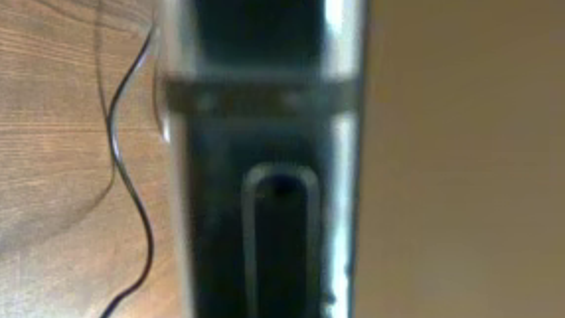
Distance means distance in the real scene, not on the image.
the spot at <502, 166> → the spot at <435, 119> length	4.4 in
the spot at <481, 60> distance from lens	34.7 in
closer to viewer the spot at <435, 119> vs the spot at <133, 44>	the spot at <133, 44>
